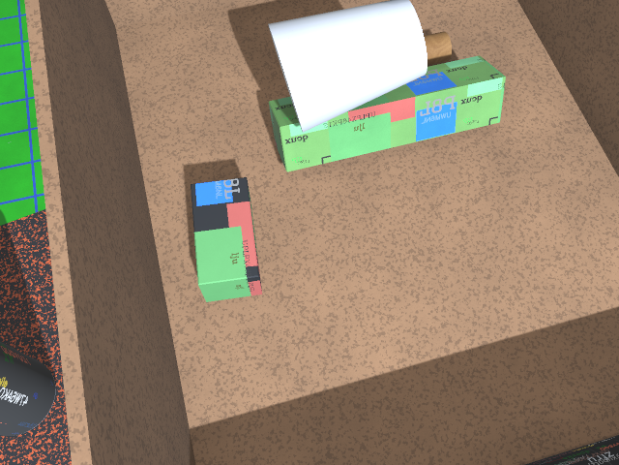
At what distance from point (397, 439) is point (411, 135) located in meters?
0.235

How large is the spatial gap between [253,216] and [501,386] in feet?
0.745

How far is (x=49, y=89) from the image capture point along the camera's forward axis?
251 mm

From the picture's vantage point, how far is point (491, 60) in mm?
537

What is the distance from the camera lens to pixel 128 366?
0.268 meters

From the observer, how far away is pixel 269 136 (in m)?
0.499

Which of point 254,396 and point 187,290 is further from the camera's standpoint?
point 187,290

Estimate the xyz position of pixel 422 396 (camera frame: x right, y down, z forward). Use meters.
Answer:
(0.080, 0.117, 0.410)

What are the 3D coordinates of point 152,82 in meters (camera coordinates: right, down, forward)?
(-0.142, -0.135, 0.520)

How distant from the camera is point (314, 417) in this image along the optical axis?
1.321 feet

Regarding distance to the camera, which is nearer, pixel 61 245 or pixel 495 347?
pixel 61 245

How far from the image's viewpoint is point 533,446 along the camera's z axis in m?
0.397

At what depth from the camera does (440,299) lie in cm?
44.0

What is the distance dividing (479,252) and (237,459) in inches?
9.42

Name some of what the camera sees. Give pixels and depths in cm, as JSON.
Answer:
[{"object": "cup", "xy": [348, 57], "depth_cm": 37.5}, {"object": "box", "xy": [224, 239], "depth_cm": 41.3}]

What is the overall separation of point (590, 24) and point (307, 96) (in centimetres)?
26.7

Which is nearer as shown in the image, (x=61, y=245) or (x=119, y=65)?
(x=61, y=245)

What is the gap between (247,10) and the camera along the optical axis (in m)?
0.558
